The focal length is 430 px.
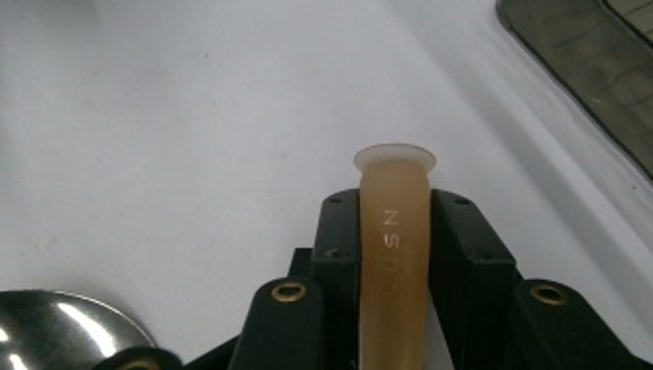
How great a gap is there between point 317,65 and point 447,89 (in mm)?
45

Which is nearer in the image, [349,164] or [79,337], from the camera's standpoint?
[79,337]

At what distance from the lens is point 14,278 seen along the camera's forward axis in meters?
0.125

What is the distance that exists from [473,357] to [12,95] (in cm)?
17.1

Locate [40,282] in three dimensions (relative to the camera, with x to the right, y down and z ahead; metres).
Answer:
(-0.080, 0.027, 0.124)

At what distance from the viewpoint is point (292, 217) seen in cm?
12.5

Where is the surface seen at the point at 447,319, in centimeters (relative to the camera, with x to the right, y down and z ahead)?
(2.2, 2.4, 7.6)

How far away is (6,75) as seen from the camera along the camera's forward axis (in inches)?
6.34

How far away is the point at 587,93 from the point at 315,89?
0.085m

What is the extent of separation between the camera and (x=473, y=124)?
0.437 ft

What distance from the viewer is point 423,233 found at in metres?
0.081

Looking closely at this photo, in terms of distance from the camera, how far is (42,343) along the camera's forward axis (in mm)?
102

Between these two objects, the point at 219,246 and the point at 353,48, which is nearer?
the point at 219,246

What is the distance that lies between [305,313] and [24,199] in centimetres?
11.8

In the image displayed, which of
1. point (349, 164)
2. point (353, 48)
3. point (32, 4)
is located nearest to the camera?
point (349, 164)

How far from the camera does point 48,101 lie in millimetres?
154

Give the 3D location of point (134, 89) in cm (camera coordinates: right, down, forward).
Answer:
(-6.6, -3.3, 15.3)

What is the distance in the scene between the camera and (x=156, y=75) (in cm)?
15.4

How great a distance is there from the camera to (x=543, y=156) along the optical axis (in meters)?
0.126

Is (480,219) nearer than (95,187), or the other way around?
(480,219)

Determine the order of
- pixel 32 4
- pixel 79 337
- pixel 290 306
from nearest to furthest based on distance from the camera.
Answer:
pixel 290 306 → pixel 79 337 → pixel 32 4

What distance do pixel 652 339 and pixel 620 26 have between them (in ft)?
0.262

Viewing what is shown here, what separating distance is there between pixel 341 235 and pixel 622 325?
3.19 inches
